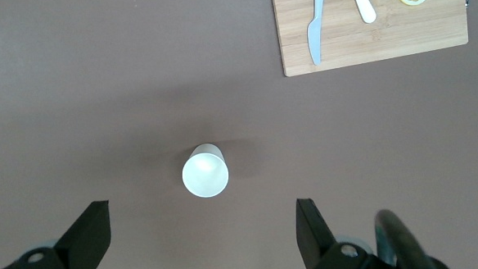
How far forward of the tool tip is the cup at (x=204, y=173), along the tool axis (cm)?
The cup at (x=204, y=173) is 36 cm ahead.

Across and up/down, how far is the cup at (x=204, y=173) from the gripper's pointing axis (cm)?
Go 2 cm to the left and 13 cm down.

